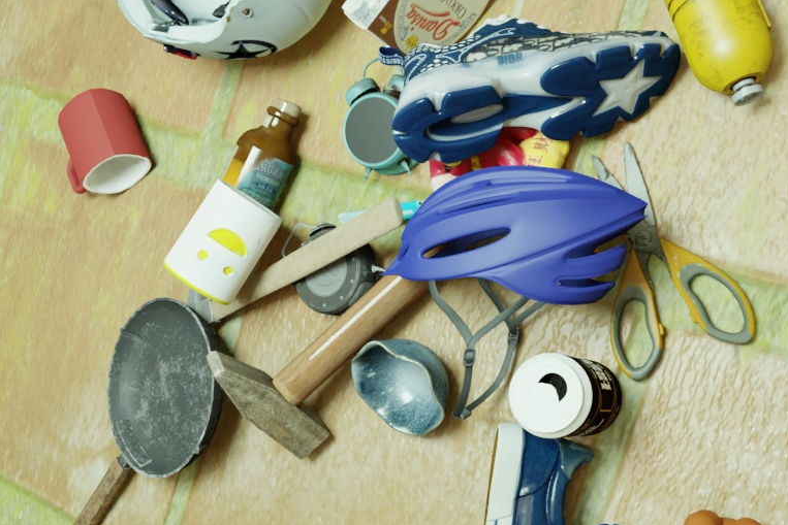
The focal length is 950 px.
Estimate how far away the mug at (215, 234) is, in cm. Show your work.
Edges: (251, 198), (193, 290)
Real span ~ 11.4 cm
Apparent span = sqrt((251 - 193)**2 + (290 - 198)**2) = 109 px
Distance = focal length * real span / apparent span = 950 * 11.4 / 109 = 99.4 cm
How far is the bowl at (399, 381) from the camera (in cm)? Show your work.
Edges: (353, 383), (449, 383)
Real span ~ 9.5 cm
Apparent span = 449 - 353 = 96 px
Distance = focal length * real span / apparent span = 950 * 9.5 / 96 = 94.0 cm
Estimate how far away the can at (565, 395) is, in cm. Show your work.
Edges: (508, 395), (622, 395)
Real span ~ 10.0 cm
Apparent span = 622 - 508 = 114 px
Distance = focal length * real span / apparent span = 950 * 10.0 / 114 = 83.3 cm
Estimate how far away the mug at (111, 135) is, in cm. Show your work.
Edges: (105, 88), (105, 195)
Real span ~ 13.0 cm
Apparent span = 195 - 88 = 107 px
Distance = focal length * real span / apparent span = 950 * 13.0 / 107 = 115.4 cm
